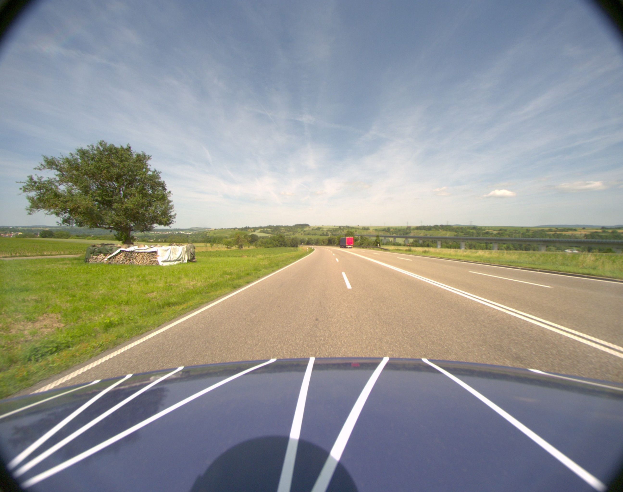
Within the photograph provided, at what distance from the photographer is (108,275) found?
12.9 metres

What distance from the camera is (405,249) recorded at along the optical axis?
37.0 m

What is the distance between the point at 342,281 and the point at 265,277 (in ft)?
14.2

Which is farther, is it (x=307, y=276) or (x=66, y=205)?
(x=66, y=205)

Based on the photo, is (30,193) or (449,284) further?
(30,193)

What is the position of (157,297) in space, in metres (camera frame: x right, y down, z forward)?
(-5.54, 1.73, 7.81)

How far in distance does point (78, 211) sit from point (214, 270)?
1501 centimetres

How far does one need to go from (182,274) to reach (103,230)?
481 inches

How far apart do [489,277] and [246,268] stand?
14.7 meters

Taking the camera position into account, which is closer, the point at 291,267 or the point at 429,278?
the point at 429,278

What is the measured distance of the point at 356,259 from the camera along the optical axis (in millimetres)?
22596

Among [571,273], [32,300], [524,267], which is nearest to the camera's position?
[32,300]

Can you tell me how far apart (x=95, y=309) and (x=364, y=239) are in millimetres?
74803

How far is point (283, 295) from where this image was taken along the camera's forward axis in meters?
7.30

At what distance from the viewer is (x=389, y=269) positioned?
13352 mm

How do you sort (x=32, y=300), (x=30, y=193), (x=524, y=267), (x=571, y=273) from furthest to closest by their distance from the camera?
1. (x=30, y=193)
2. (x=524, y=267)
3. (x=571, y=273)
4. (x=32, y=300)

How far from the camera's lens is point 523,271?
11711 millimetres

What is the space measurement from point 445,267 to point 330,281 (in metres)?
8.99

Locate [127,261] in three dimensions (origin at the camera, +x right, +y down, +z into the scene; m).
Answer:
(-14.78, 1.04, 17.43)

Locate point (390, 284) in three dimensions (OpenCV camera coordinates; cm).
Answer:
(312, 144, 873)

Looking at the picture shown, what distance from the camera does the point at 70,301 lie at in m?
6.89

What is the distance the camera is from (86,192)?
19.2m

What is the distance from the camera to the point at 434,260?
64.0 ft
